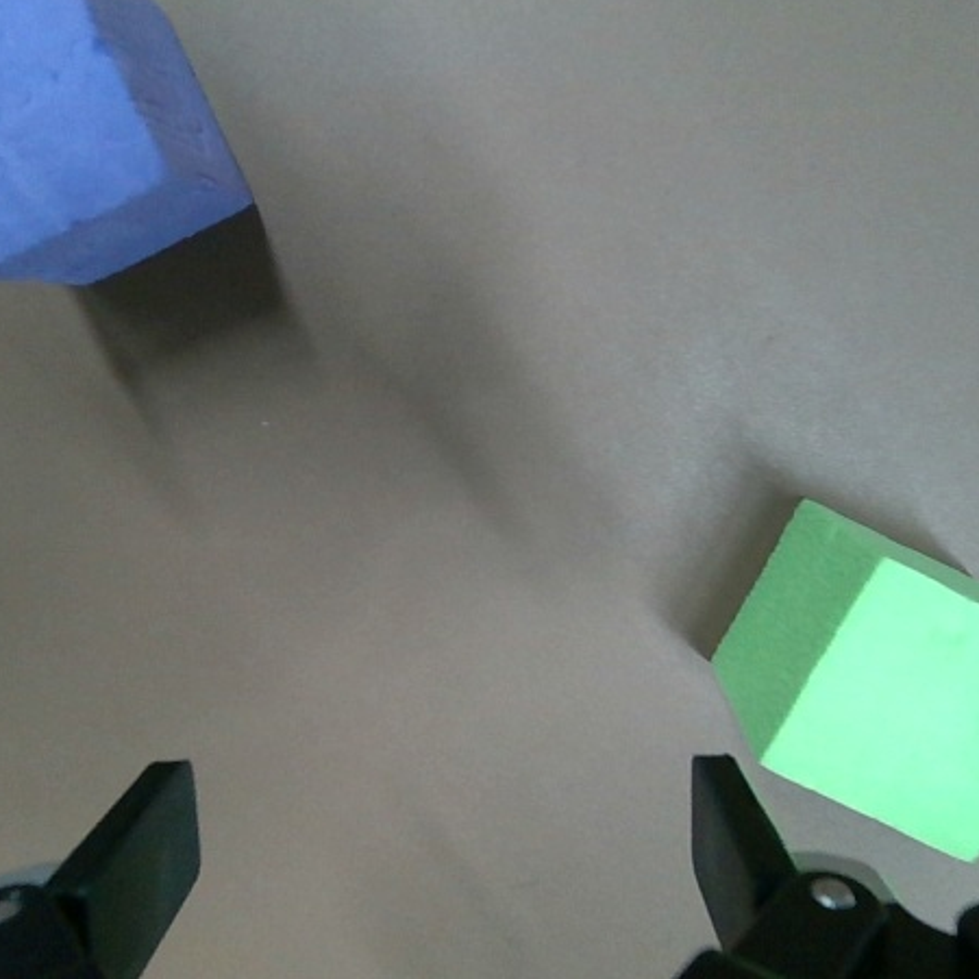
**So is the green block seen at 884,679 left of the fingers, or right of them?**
Hmm, right.

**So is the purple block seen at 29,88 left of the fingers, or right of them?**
Hmm, left.

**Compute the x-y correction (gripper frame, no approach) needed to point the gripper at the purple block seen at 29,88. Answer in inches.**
The gripper should go 3.8 in to the left and 5.5 in up.

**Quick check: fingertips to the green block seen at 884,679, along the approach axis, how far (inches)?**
It's 1.4 in.

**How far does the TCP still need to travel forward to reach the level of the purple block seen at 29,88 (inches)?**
1.7 in along the approach axis.

